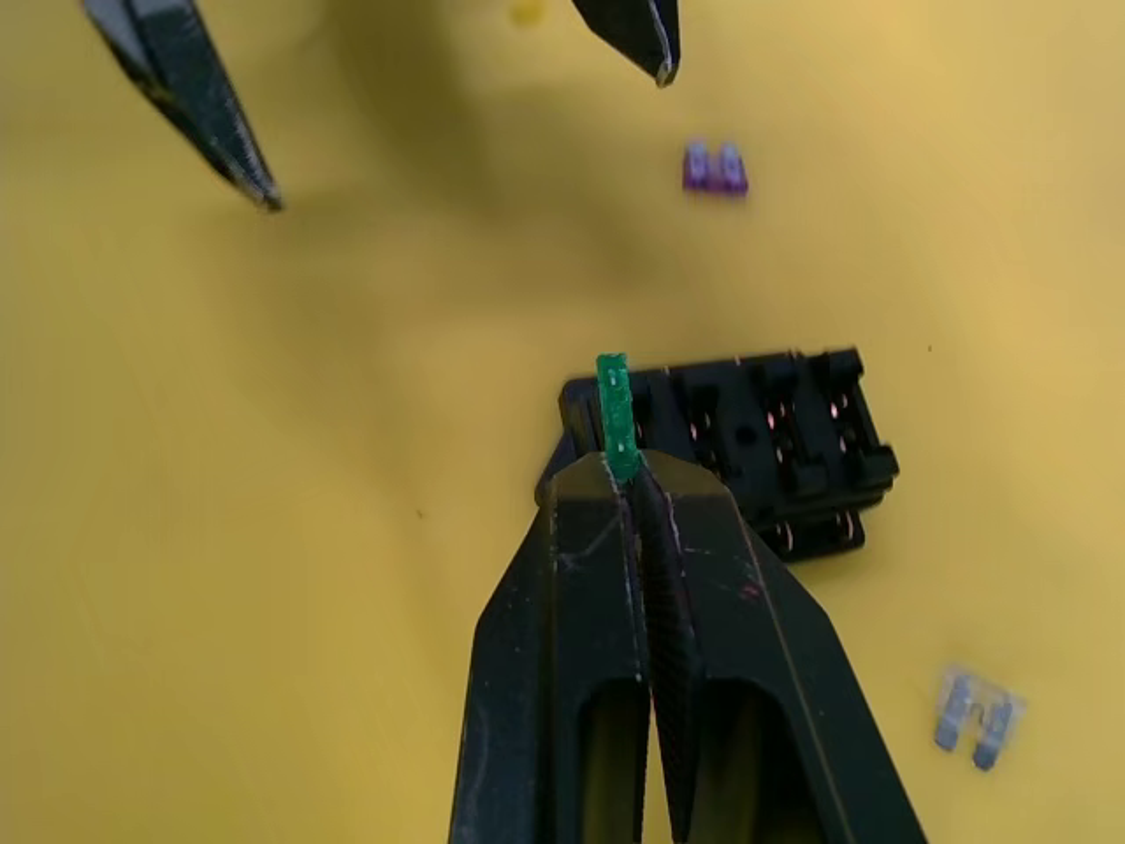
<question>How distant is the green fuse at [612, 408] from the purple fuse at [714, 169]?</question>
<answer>~0.122 m.</answer>
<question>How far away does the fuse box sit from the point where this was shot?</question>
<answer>~0.143 m.</answer>
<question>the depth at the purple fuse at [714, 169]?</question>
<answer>~0.195 m.</answer>
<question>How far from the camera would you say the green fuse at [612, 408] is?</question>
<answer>~0.101 m.</answer>
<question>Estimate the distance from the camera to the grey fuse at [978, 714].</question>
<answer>~0.155 m.</answer>
